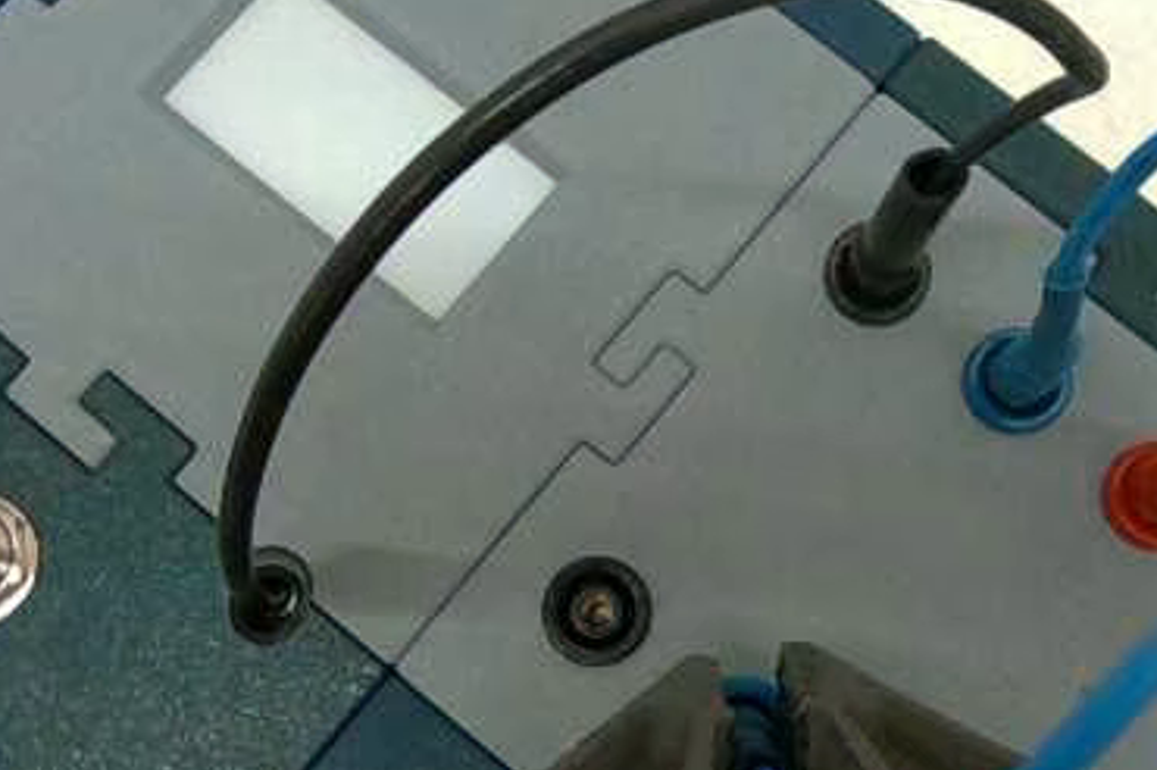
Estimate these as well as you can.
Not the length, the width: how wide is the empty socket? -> About 1.4 cm.
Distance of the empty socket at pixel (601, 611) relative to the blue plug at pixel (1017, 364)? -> My estimate is 5.9 cm.
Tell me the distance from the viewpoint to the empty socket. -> It's about 16.5 cm away.
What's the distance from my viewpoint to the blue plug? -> It's roughly 15.9 cm from the lens.
